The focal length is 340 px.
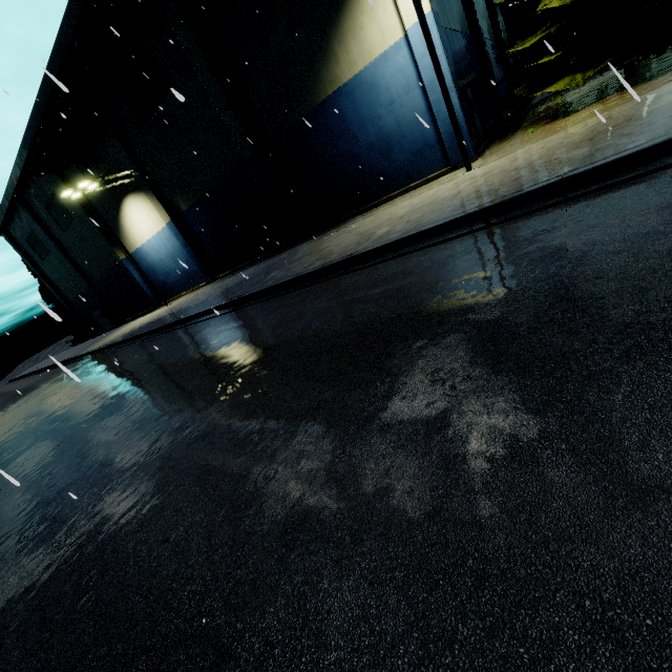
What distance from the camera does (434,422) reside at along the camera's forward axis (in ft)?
8.69

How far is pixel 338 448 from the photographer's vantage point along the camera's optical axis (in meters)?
2.92

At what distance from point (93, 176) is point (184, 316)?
2150cm

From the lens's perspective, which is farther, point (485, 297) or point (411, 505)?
point (485, 297)

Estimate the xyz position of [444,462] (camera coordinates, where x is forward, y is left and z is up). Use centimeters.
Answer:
(229, -74, -86)

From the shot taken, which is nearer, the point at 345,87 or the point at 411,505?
the point at 411,505

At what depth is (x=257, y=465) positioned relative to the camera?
3271 mm

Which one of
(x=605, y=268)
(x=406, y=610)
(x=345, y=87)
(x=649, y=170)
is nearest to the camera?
(x=406, y=610)

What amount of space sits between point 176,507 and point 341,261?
6464mm

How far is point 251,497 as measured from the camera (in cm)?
293

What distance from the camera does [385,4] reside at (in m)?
12.6

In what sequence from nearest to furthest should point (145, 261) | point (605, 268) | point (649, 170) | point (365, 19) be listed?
point (605, 268), point (649, 170), point (365, 19), point (145, 261)

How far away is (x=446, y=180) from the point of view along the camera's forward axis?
13.1 metres

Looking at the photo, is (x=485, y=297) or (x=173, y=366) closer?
(x=485, y=297)

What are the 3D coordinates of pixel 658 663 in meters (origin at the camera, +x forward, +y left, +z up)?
(1.17, -1.13, -1.14)

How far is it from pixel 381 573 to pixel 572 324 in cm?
245

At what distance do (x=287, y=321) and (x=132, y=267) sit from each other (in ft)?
101

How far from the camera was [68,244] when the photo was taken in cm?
3472

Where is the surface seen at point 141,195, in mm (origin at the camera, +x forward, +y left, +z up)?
(25156, 14583, 10495)

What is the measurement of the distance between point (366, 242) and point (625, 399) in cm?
755

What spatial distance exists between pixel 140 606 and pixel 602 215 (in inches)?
247

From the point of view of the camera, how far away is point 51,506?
15.6 ft

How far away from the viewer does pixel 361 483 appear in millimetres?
2475
